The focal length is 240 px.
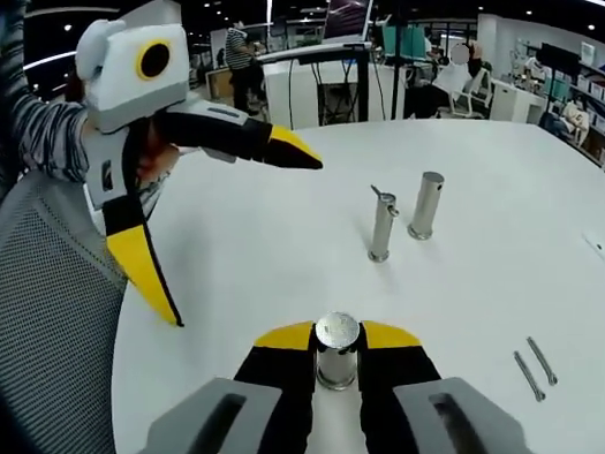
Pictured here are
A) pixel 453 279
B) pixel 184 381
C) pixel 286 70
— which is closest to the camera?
pixel 184 381

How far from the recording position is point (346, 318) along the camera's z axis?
108 millimetres

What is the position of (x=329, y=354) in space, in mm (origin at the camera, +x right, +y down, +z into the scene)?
(11, 59, 101)

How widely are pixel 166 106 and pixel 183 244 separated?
14.8cm

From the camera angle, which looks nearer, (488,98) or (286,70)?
(286,70)

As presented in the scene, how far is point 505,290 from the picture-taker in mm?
155

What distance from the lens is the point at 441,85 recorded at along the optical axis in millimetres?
1768

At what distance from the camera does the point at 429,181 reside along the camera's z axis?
7.11 inches

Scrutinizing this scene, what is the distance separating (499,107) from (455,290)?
357.1 centimetres

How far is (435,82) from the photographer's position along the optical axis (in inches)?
69.51

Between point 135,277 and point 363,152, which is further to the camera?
point 363,152

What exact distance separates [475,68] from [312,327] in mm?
2856

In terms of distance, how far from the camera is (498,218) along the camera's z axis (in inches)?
8.77

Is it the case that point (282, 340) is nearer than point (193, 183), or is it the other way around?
point (282, 340)

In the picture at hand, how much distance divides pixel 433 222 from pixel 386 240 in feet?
0.274

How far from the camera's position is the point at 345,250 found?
0.217m

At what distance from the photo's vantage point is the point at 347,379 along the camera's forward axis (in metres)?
0.124

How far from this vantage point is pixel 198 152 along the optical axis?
1.440 feet

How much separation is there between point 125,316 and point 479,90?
3.991 meters

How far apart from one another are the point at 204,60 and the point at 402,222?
583.6cm

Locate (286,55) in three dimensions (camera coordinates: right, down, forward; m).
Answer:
(-0.041, -0.346, 0.408)

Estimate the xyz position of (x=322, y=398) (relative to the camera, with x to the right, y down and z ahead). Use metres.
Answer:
(0.010, 0.107, 0.125)

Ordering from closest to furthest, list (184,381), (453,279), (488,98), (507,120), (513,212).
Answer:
1. (184,381)
2. (453,279)
3. (513,212)
4. (507,120)
5. (488,98)
